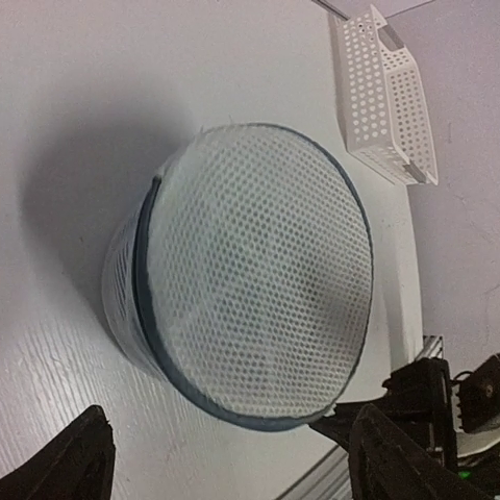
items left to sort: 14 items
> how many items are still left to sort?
there are 14 items left to sort.
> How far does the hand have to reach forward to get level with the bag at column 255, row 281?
3.2 inches.
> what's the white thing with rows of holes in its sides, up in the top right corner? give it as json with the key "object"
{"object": "plastic basket"}
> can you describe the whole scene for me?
a round white mesh item with a dark grey rim sits on a pale tabletop, with a black gripper reaching in from the bottom of the view. a white perforated basket is near the top right, and some black equipment is at the lower right.
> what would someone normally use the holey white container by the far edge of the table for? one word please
storage
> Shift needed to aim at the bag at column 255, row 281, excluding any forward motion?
Right 0.4 inches / up 0.0 inches.
